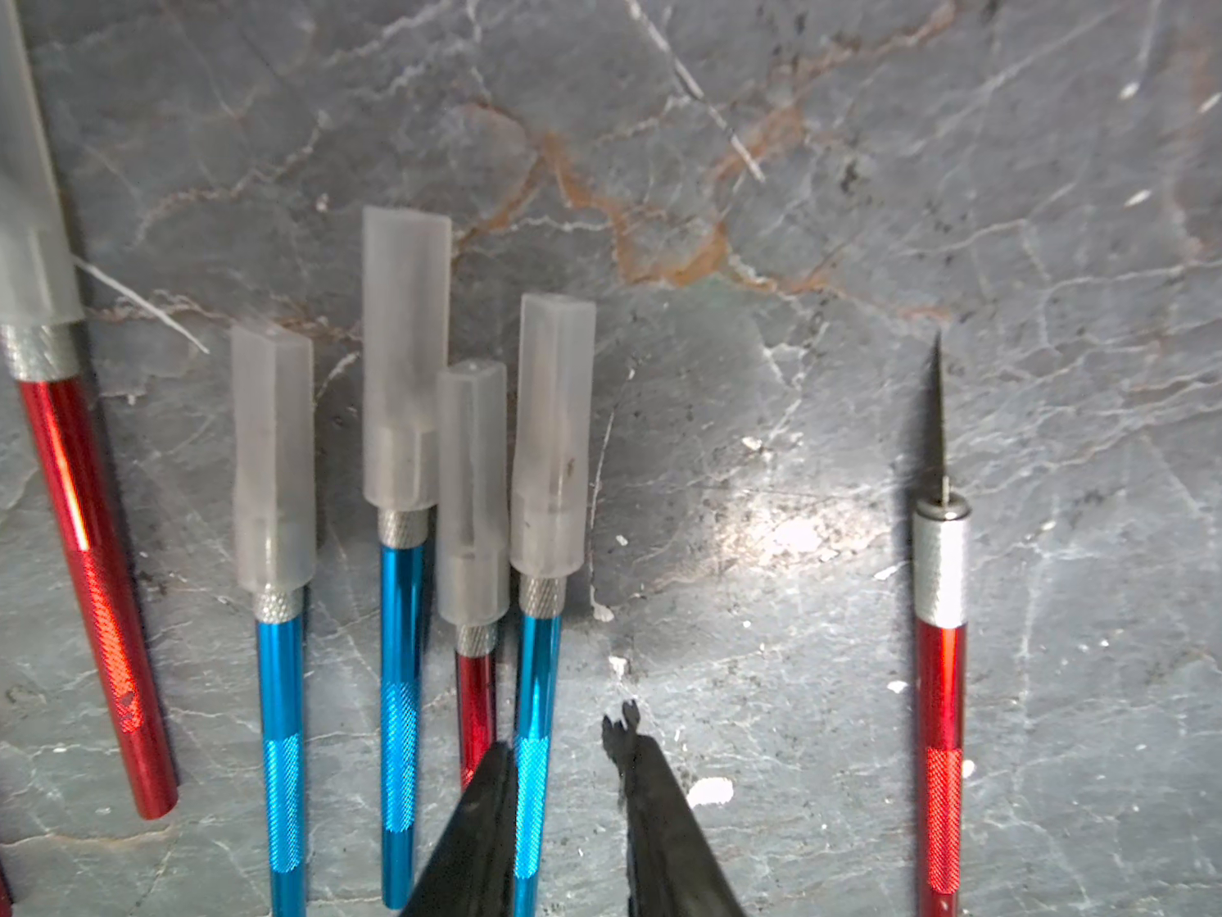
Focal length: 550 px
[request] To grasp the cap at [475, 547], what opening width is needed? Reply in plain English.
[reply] The cap at [475, 547]: about 11 mm.
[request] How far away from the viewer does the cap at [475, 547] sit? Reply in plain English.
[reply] 94 mm from the camera.
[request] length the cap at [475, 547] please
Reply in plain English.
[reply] About 43 mm, I think.
